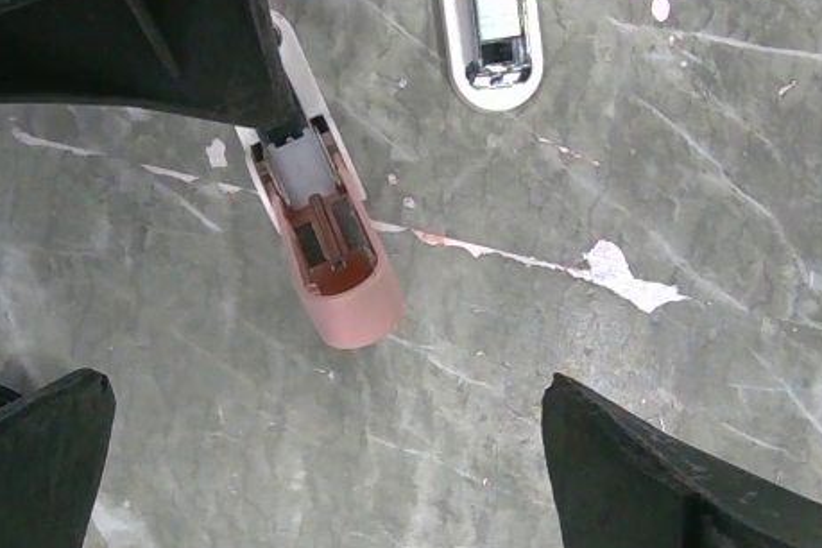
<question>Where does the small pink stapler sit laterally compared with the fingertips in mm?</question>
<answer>left: 10 millimeters</answer>
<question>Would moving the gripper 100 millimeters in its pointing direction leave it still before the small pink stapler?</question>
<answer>no</answer>
